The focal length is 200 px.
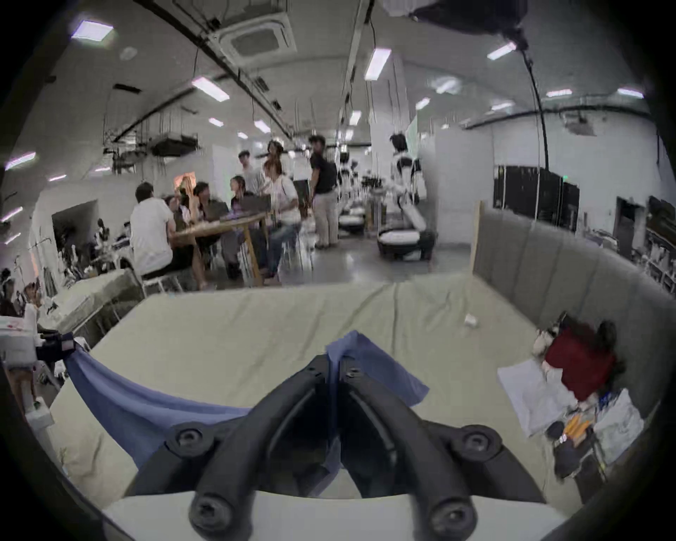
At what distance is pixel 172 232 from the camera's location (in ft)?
4.592

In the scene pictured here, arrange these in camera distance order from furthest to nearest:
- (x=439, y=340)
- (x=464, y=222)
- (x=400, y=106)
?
1. (x=400, y=106)
2. (x=464, y=222)
3. (x=439, y=340)

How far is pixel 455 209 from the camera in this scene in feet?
8.255

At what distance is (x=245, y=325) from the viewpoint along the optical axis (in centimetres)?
68.2

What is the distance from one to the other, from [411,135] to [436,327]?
3566 mm

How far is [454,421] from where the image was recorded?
0.303m

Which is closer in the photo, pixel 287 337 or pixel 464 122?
pixel 287 337

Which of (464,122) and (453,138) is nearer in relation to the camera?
(453,138)

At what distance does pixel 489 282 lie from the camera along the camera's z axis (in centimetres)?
77.4

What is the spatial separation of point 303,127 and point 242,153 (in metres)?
5.256

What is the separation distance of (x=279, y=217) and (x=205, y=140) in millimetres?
6356

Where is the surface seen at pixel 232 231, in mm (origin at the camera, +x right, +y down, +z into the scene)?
(-1272, -471, 2168)

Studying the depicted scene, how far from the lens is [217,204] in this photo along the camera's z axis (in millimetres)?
1778

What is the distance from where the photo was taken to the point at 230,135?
547.4 centimetres

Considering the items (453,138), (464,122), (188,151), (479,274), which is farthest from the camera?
(464,122)

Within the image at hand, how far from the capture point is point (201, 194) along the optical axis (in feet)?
7.068

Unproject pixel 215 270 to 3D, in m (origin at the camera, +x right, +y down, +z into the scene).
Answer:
(-1.773, -0.002, 2.551)

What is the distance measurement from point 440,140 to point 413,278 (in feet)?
7.987

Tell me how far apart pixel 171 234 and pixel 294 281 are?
1.335m

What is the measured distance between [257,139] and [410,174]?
6780 mm

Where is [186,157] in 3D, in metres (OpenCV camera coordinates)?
(-5.252, -3.932, 4.886)

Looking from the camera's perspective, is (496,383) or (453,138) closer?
(496,383)

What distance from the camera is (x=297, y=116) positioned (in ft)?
20.317
